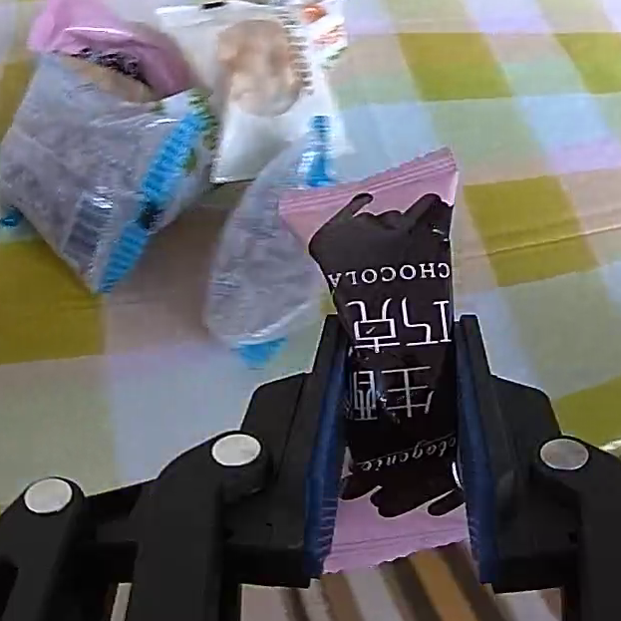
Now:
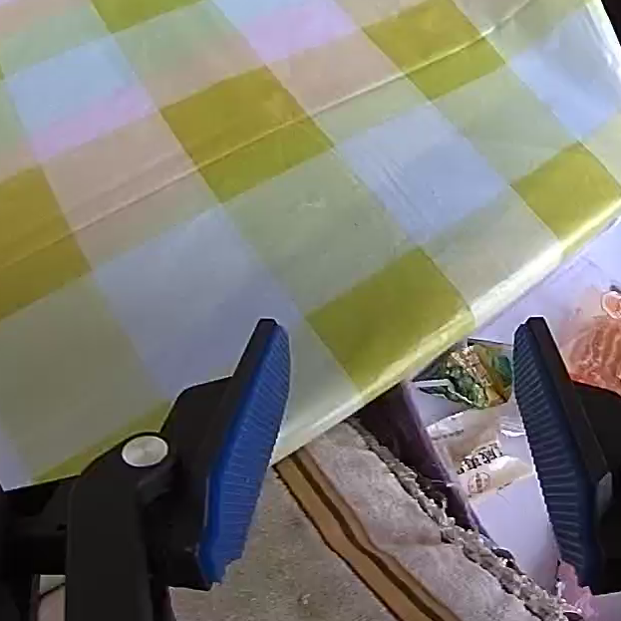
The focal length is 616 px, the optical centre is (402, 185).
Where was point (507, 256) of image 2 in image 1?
out of view
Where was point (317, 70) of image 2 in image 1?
out of view
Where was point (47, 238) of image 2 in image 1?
[565, 232]
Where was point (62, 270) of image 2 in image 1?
[579, 259]
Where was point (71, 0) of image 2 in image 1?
[554, 52]
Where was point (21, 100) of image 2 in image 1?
[531, 120]
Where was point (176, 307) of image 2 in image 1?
out of view
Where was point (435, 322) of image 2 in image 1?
out of view
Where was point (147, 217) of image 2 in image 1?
out of view
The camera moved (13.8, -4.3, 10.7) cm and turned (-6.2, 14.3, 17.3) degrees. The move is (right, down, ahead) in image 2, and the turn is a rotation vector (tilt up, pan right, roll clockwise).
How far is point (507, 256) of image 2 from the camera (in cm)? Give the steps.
Same point in image 1: out of view, so can't triangulate
Depth: about 25.2 cm
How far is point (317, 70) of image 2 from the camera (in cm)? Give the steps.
Same point in image 1: out of view, so can't triangulate
Depth: about 28.5 cm
